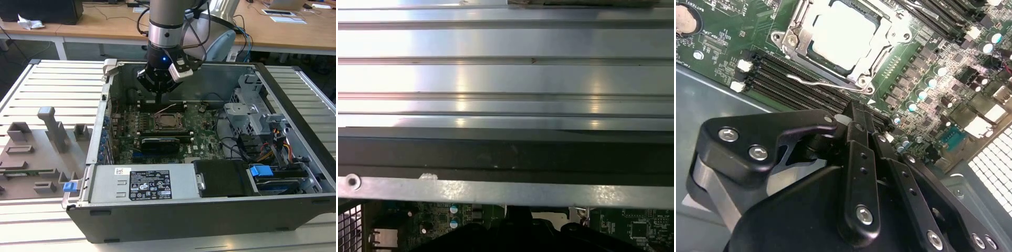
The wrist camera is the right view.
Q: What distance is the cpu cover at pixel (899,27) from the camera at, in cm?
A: Roughly 17.1 cm.
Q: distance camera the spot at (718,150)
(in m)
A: Roughly 0.064 m.
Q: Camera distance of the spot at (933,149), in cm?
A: Roughly 23.2 cm.
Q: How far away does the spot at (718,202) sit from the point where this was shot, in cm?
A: Roughly 6.7 cm.
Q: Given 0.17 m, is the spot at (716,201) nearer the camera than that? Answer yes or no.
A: Yes.
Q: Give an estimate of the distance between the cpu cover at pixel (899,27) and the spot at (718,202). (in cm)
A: Roughly 17.2 cm.
